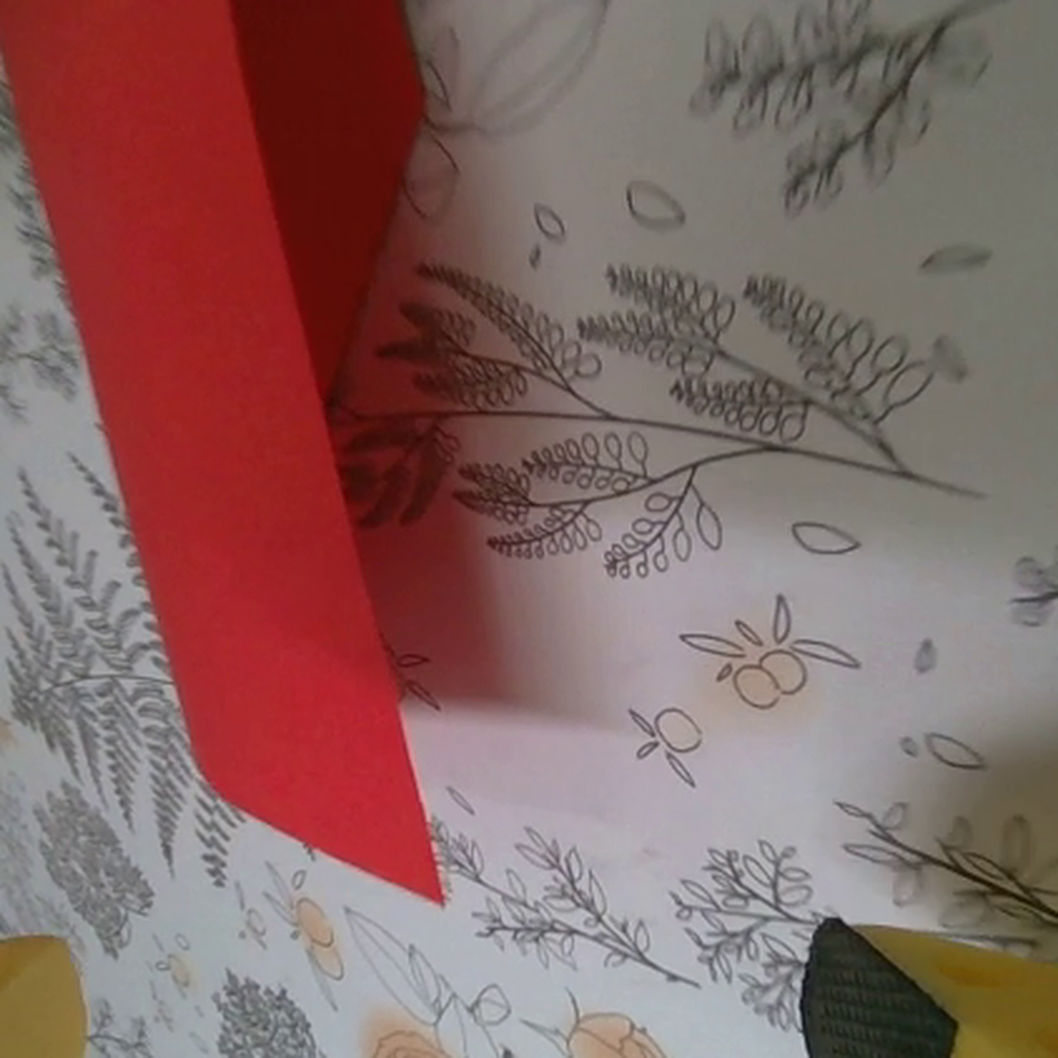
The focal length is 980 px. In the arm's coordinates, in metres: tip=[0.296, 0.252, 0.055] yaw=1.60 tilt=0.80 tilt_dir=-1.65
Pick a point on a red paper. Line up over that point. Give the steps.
Red paper: pixel (284, 94)
Spot straight below the gripper: (680, 810)
Offset right in the image ≈ -0.047 m
Offset up in the image ≈ 0.081 m
Image right, in the arm's axes = (cos(yaw), sin(yaw)) = (cos(1.60), sin(1.60)) = (-0.029, 1.000)
Image up, in the arm's axes = (-sin(yaw), cos(yaw)) = (-1.000, -0.029)
Move = offset right × image right + offset up × image up = -0.047 × (-0.029, 1.000) + 0.081 × (-1.000, -0.029) = (-0.080, -0.049) m
Goal = tip + move = (0.296, 0.252) + (-0.080, -0.049) = (0.216, 0.203) m
Distance to move = √((-0.080)² + (-0.049)²) = 0.094 m
Already lined up (within 0.02 m)? 0.094 ≥ 0.02, so no
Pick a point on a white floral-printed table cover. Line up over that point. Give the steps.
White floral-printed table cover: pixel (813, 319)
Spot straight below the gripper: (680, 810)
Offset right in the image ≈ 0.011 m
Offset up in the image ≈ 0.058 m
Image right, in the arm's axes = (cos(yaw), sin(yaw)) = (cos(1.60), sin(1.60)) = (-0.029, 1.000)
Image up, in the arm's axes = (-sin(yaw), cos(yaw)) = (-1.000, -0.029)
Move = offset right × image right + offset up × image up = 0.011 × (-0.029, 1.000) + 0.058 × (-1.000, -0.029) = (-0.058, 0.009) m
Goal = tip + move = (0.296, 0.252) + (-0.058, 0.009) = (0.238, 0.261) m
Distance to move = √((-0.058)² + 0.009²) = 0.059 m
Already lined up (within 0.02 m)? 0.059 ≥ 0.02, so no
